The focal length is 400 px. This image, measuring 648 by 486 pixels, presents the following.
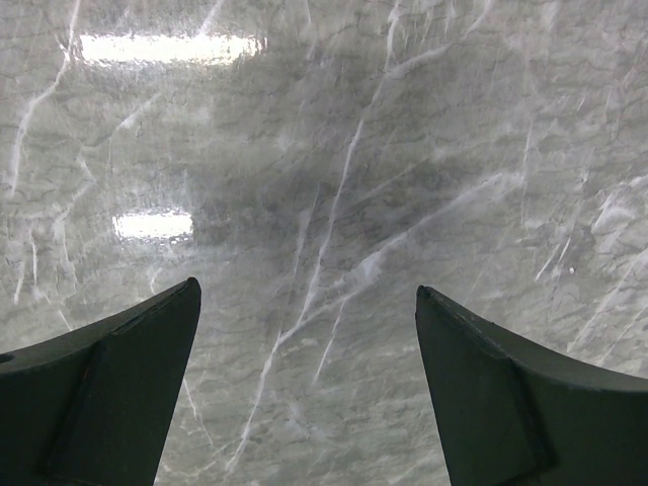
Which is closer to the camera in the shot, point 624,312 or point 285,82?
point 285,82

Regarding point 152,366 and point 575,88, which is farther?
point 575,88

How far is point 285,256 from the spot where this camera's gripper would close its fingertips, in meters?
0.057

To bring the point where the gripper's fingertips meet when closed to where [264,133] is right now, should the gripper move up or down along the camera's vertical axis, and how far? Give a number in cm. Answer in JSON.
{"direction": "up", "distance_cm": 6.8}

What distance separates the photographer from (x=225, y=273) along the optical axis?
0.203 metres

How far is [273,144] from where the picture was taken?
0.181 metres

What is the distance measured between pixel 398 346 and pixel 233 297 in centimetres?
10.1

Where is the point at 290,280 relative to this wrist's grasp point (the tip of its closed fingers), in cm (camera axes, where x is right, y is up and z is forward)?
(-1.1, -0.1, 5.9)

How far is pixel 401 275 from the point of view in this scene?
8.48 inches

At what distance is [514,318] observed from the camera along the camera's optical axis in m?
0.236

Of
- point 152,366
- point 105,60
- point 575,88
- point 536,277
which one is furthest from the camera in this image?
point 536,277

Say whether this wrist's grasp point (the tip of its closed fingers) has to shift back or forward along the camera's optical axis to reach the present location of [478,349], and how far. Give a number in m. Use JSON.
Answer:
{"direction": "back", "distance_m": 0.060}

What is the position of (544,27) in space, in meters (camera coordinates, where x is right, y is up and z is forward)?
(0.100, 0.098, 0.176)

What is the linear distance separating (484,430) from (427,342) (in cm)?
4.9

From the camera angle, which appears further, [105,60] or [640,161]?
[640,161]

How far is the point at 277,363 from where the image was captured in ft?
0.747

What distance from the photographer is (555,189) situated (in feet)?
0.680

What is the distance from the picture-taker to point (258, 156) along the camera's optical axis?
18.2cm

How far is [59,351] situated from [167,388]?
0.046 metres

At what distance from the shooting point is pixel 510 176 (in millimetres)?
201

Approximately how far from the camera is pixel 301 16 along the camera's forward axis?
0.163m

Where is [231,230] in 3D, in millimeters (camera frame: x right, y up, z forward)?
(-45, 7, 194)

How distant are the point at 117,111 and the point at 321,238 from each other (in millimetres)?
107

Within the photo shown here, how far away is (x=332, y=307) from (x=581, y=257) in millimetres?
146

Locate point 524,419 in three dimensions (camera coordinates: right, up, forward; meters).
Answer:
(0.036, -0.031, 0.069)

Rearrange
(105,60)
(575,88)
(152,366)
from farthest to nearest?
(575,88)
(105,60)
(152,366)

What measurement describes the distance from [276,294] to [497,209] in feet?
0.409
